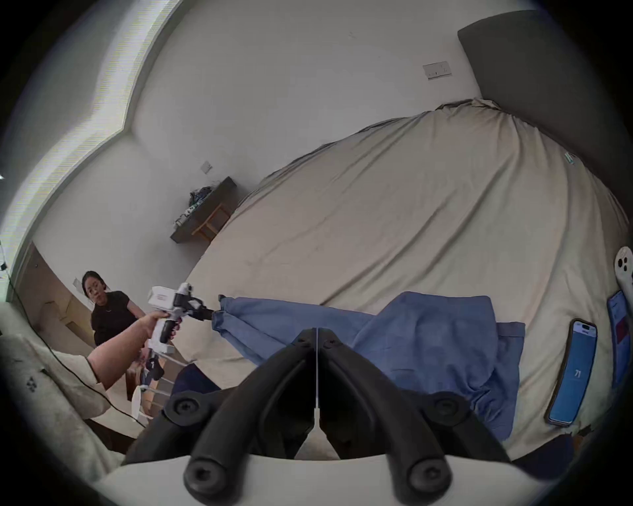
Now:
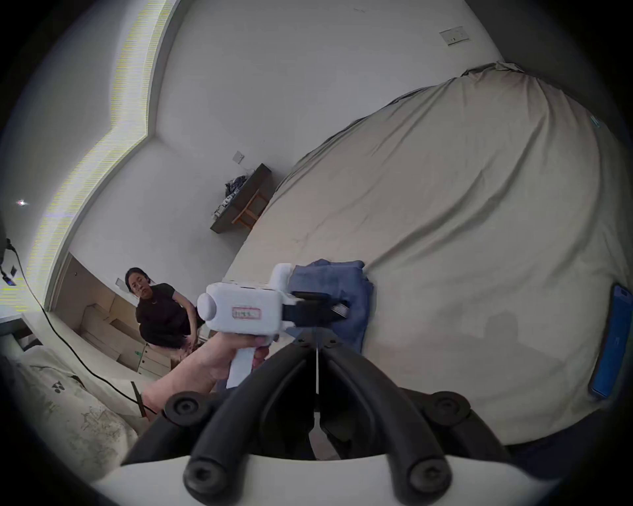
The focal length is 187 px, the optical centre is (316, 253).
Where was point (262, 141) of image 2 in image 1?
[232, 154]
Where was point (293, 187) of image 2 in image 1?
[255, 206]
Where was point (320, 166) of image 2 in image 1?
[283, 187]
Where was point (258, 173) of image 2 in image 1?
[224, 186]
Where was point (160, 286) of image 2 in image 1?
[115, 293]
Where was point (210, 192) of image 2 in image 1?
[173, 200]
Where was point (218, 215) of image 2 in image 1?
[179, 225]
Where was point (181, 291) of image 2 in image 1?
[135, 301]
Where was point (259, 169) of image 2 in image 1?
[225, 182]
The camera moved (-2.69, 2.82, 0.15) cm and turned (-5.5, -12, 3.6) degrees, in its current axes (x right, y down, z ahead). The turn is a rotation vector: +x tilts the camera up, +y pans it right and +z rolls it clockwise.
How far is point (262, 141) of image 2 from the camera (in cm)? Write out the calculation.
In image 1: (232, 154)
Lens distortion: too large to triangulate
Depth by eye ≈ 153.3 cm
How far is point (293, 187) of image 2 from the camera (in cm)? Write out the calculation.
In image 1: (255, 206)
Lens distortion: small
With the camera's turn undone = (255, 206) rotated by (5.5, 12, -3.6) degrees = (292, 192)
Parallax in y = 192 - 187 = 5 px, too small to triangulate
Depth by eye ≈ 116.1 cm
